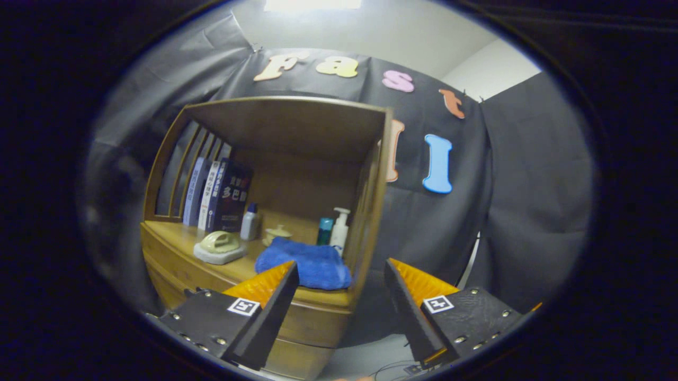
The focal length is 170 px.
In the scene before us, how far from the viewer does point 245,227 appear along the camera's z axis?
468 mm

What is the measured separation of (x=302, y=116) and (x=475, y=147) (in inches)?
35.89

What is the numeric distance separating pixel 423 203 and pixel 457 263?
40.5cm

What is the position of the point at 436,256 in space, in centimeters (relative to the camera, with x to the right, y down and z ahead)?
(41.1, 29.7, 64.5)

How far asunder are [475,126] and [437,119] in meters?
0.311

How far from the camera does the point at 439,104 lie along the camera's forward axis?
75.2cm

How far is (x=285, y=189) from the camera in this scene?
0.595m

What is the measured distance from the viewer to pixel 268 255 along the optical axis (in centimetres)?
26.3

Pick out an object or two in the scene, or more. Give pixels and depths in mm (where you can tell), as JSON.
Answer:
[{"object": "blue towel", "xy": [312, 264], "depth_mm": 271}, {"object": "countertop", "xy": [175, 233]}]

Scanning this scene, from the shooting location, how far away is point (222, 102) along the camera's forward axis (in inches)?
10.78

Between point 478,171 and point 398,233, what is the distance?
574 millimetres

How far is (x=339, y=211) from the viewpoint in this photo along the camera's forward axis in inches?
19.63

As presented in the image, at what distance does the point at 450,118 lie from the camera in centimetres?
74.6

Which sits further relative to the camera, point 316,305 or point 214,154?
point 214,154

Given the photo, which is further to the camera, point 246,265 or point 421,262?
point 421,262

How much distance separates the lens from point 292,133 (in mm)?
439

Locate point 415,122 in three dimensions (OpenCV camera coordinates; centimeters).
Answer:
(34.9, -41.7, 71.5)

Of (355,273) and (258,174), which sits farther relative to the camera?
(258,174)
